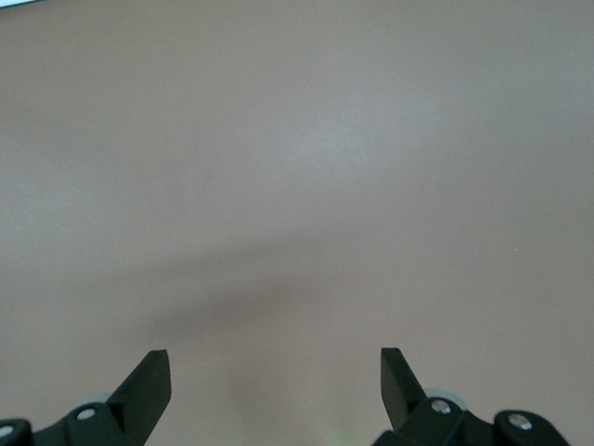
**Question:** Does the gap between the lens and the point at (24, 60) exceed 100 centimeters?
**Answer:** No

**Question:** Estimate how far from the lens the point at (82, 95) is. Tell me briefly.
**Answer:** Relative to the camera, the point at (82, 95) sits at a depth of 61.9 centimeters.

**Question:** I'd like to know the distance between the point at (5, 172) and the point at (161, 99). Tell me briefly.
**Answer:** Straight-line distance, the point at (5, 172) to the point at (161, 99): 31.3 centimeters.

